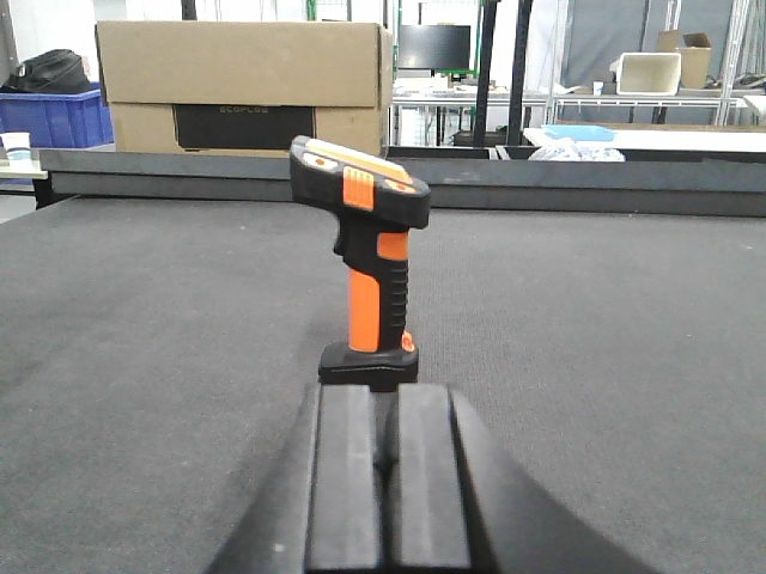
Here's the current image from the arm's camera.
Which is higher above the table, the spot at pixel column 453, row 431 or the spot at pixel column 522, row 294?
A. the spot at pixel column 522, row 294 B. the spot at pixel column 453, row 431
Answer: B. the spot at pixel column 453, row 431
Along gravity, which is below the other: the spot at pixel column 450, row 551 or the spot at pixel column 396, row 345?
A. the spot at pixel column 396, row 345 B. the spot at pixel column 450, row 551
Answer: A. the spot at pixel column 396, row 345
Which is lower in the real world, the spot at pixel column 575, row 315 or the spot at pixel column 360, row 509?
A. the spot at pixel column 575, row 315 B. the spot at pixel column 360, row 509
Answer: A. the spot at pixel column 575, row 315
